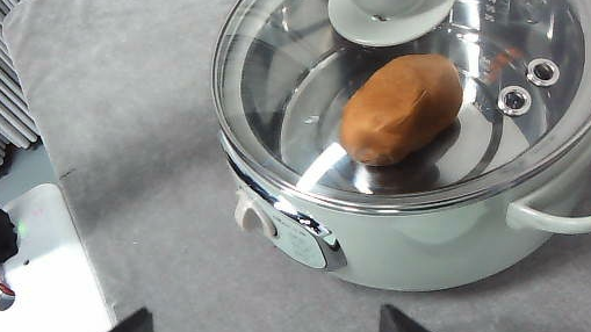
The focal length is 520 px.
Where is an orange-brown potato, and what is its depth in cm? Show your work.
Pixel: (410, 100)
Endpoints: (345, 147), (455, 70)
Span in pixels = sqrt((455 - 345)^2 + (147 - 70)^2) = 134 px
Physical span: about 8.9 cm
Distance = focal length * physical span / span in pixels = 520 * 8.9 / 134 = 34.5 cm
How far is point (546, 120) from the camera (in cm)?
34.8
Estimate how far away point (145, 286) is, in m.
0.446
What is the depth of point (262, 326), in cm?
40.0
